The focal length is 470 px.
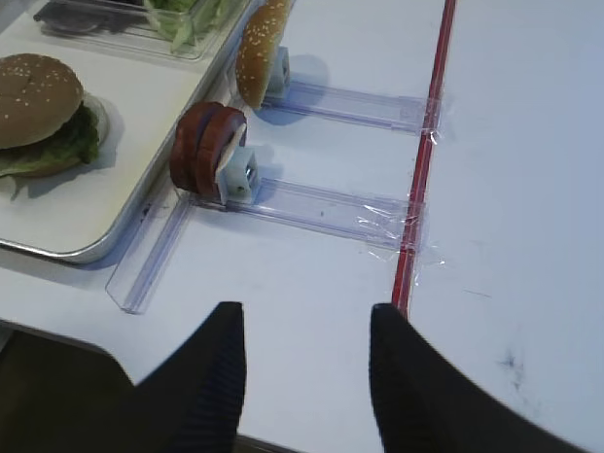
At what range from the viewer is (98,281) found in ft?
1.059

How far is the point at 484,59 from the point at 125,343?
0.389 meters

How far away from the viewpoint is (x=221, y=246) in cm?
33.5

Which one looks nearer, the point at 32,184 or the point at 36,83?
the point at 36,83

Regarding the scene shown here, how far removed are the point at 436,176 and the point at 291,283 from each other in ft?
0.470

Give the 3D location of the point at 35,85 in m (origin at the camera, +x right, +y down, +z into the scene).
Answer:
(-0.185, -0.099, 0.332)

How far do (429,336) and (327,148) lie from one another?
169 mm

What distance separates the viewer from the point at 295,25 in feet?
1.566

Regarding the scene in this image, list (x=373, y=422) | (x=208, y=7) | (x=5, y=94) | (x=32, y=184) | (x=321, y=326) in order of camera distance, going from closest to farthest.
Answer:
(x=373, y=422)
(x=321, y=326)
(x=5, y=94)
(x=32, y=184)
(x=208, y=7)

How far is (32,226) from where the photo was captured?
347 mm

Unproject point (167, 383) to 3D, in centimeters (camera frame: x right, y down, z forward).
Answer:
(-2.3, 2.6, 8.2)

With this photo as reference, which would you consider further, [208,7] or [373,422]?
[208,7]

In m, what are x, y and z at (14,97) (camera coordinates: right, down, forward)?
(-0.195, -0.088, 0.325)

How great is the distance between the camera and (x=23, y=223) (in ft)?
1.145

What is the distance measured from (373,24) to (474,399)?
464 millimetres

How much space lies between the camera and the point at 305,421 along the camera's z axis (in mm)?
271

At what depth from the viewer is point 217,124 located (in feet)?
1.021

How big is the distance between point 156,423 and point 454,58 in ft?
1.474

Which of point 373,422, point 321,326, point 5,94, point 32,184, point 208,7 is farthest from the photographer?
point 208,7

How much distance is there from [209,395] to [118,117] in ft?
1.216

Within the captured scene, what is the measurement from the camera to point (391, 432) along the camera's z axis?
9.7 centimetres

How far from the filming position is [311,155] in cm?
38.1

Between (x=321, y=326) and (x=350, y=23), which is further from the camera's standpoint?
(x=350, y=23)
